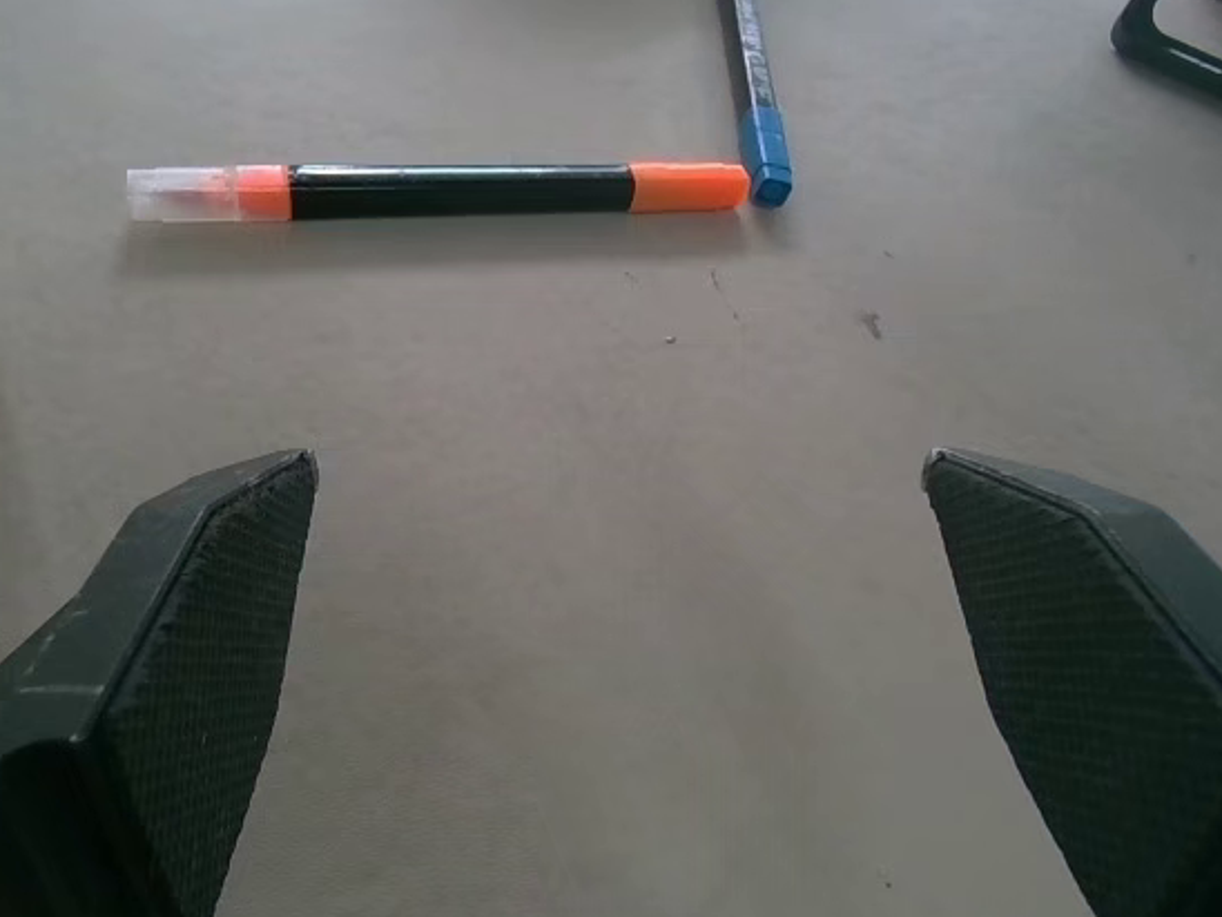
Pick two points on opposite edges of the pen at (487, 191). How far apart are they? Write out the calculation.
True size ≈ 13.7 cm
Edges: (128, 193), (745, 190)
Size in the image = √((745 - 128)² + (193 - 190)²) = 617 px
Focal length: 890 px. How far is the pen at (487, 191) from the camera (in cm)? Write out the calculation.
Depth = focal length · true size / size in the image = 890 · 13.7 / 617 = 19.8 cm
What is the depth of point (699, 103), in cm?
23.7
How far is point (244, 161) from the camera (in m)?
0.19
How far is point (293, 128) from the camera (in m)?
0.20
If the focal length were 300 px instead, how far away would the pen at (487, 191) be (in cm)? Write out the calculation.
Depth = focal length · true size / size in the image = 300 · 13.7 / 617 = 6.7 cm
